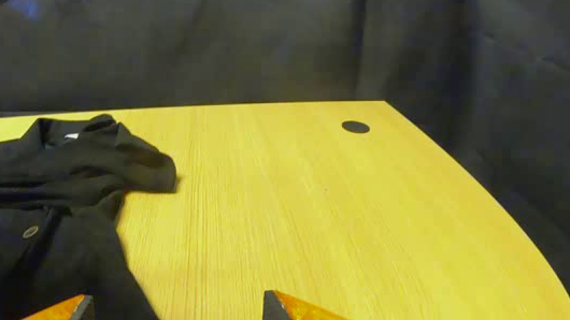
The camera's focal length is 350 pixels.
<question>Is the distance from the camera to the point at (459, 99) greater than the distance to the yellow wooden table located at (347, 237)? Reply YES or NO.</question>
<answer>YES</answer>
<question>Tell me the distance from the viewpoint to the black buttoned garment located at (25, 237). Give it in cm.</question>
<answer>About 26.7 cm</answer>
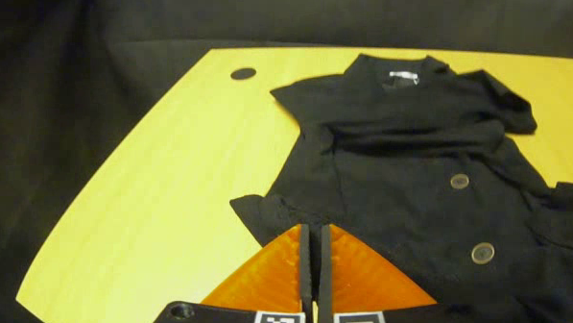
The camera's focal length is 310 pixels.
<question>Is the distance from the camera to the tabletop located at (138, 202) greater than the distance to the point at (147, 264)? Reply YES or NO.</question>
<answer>YES</answer>
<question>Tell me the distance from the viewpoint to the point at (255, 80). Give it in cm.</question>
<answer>About 52.6 cm</answer>
